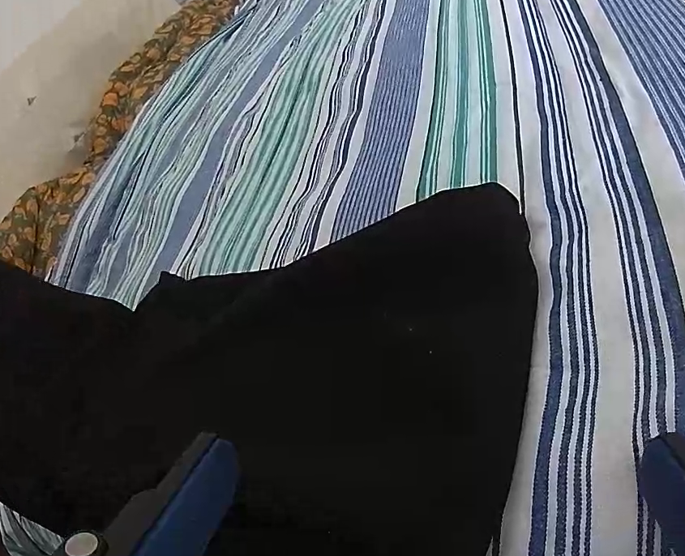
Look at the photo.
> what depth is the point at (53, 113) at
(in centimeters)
120.3
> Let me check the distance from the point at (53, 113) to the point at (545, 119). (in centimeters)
141.0
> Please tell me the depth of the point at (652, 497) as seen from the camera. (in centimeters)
8.9
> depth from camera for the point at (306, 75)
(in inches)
21.8
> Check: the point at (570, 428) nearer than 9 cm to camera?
no
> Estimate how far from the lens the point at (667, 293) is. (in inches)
5.1
